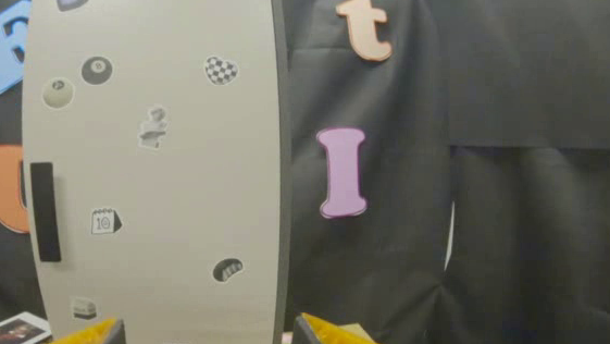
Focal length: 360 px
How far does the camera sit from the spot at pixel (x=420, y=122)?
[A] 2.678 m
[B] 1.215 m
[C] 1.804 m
B
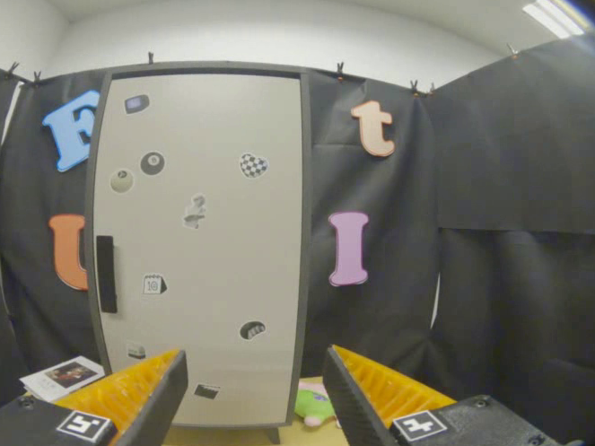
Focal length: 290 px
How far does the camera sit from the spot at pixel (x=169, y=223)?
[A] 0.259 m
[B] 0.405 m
B
